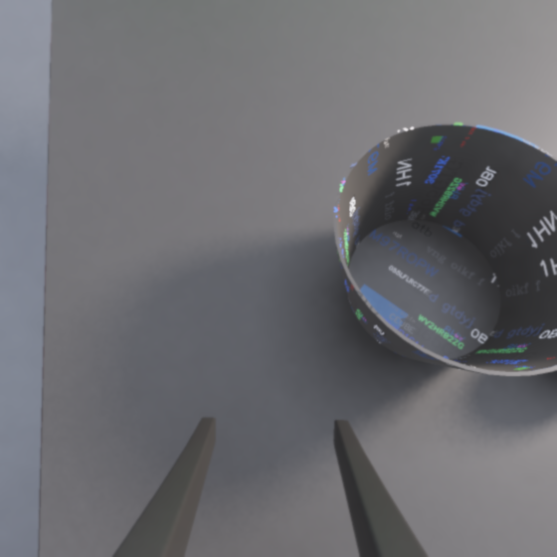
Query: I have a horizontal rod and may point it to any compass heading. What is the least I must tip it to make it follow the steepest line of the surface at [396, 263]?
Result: Approx. 0 deg.
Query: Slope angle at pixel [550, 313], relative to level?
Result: Approx. 75 deg.
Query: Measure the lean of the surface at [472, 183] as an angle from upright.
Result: Approx. 15 deg.
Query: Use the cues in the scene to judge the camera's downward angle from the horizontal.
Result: Approx. 66 deg.
